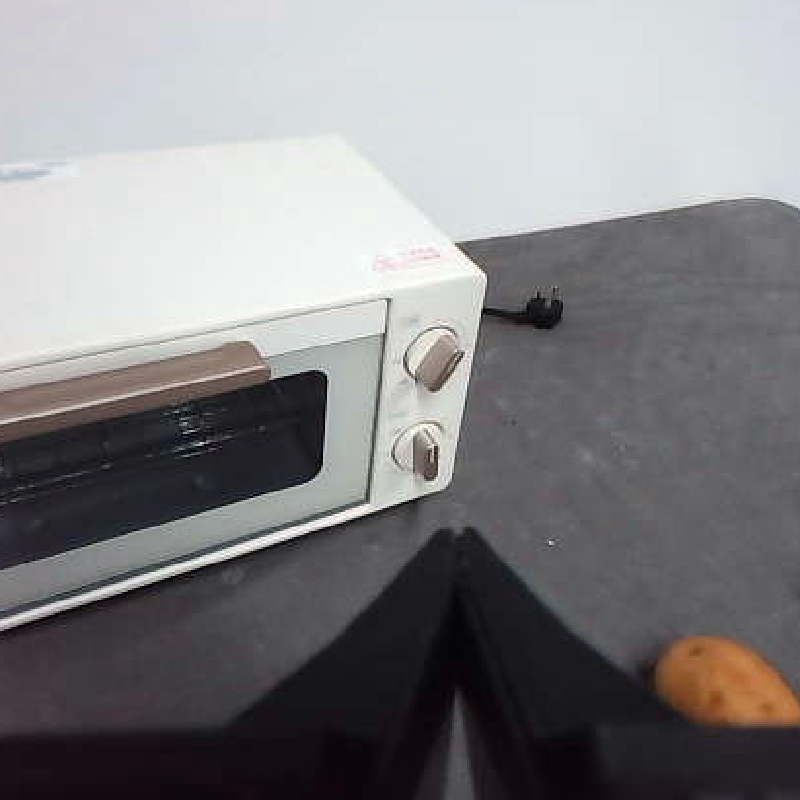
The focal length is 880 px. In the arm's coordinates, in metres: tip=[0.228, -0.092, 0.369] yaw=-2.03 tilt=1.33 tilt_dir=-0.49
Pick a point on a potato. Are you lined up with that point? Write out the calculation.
Potato: pixel (730, 686)
Spot straight below the gripper: below the picture
Offset right in the picture: about 0.187 m
Offset up in the picture: about 0.220 m
Picture right, in the arm's axes = (cos(yaw), sin(yaw)) = (cos(-2.03), sin(-2.03)) = (-0.443, -0.896)
Picture up, in the arm's axes = (-sin(yaw), cos(yaw)) = (0.896, -0.443)
Move = offset right * picture right + offset up * picture up = 0.187 * (-0.443, -0.896) + 0.220 * (0.896, -0.443) = (0.114, -0.265) m
New position = tip + move = (0.228, -0.092) + (0.114, -0.265) = (0.342, -0.357) m
Length of the move = sqrt(0.114^2 + (-0.265)^2) = 0.288 m
Lined up (within 0.02 m)? 0.288 >= 0.02, so no
